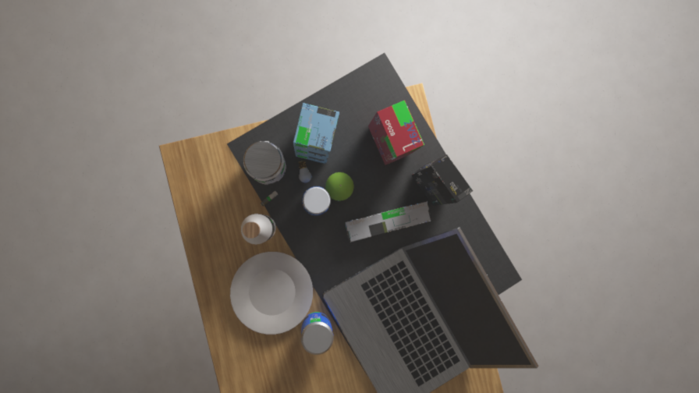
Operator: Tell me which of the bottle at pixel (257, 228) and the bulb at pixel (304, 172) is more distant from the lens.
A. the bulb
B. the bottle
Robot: A.
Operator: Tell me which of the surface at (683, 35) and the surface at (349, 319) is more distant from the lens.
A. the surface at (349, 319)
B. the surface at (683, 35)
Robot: B.
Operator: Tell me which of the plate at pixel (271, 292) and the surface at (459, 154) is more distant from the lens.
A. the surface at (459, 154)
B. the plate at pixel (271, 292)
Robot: A.
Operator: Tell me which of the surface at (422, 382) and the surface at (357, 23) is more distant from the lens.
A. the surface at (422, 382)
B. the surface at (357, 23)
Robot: B.
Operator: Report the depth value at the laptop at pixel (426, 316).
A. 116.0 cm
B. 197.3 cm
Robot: A.
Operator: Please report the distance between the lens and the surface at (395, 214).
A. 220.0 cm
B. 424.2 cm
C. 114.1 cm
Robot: C.
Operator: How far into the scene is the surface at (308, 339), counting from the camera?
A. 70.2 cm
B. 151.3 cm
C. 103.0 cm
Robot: C.
